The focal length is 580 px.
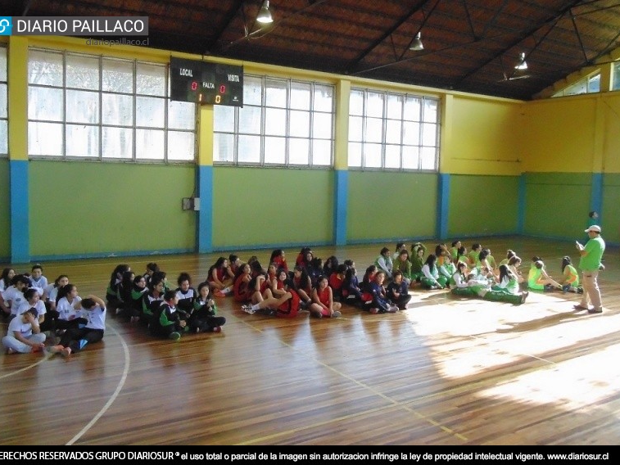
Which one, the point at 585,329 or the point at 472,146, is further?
the point at 472,146

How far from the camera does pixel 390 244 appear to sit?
19264mm

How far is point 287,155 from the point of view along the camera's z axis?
17.6 meters

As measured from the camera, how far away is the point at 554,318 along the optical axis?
9.39 m

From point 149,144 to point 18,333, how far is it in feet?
29.7

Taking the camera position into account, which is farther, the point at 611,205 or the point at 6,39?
the point at 611,205

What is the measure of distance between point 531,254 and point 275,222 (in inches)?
307

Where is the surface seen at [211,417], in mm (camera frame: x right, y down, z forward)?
(-871, 1644, 5108)

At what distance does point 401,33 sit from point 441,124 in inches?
188

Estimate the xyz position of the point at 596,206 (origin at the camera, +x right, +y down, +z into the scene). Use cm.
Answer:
(1023, -92, 2072)

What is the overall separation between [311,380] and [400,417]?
1.26 metres

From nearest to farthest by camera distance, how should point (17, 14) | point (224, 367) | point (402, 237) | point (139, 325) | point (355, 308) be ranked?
point (224, 367) → point (139, 325) → point (355, 308) → point (17, 14) → point (402, 237)

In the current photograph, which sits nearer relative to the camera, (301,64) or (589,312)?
(589,312)

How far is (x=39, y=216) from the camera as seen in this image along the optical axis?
13.8 meters

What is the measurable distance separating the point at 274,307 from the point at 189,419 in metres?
4.28

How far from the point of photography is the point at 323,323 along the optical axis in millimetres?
8776

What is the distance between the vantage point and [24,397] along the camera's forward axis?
17.9 ft

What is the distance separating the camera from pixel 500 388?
606 centimetres

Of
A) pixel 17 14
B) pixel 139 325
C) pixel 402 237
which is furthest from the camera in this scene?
pixel 402 237

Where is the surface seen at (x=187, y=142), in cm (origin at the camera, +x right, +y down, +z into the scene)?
(-334, -245, 1577)

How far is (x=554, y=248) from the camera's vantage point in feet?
62.8

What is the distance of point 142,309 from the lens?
8466mm

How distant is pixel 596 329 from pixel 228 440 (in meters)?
6.42
